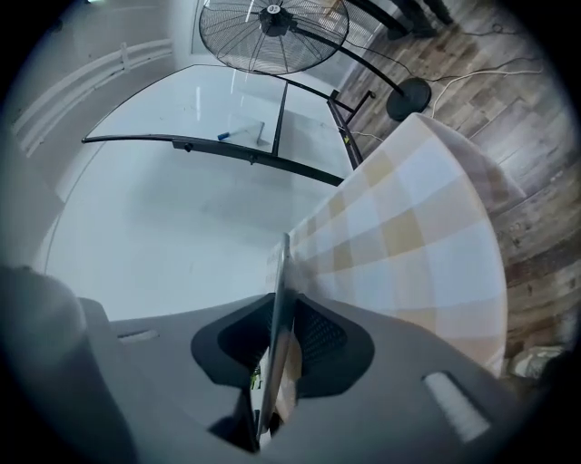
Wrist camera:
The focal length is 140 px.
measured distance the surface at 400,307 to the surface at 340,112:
203.0 cm
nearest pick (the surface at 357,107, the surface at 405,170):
The surface at 405,170
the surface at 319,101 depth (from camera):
150.7 cm
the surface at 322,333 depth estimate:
6.9 cm
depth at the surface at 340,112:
133.9 cm
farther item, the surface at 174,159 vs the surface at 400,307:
The surface at 174,159
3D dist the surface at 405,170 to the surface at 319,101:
226.6 cm
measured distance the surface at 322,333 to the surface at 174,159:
93.5 cm
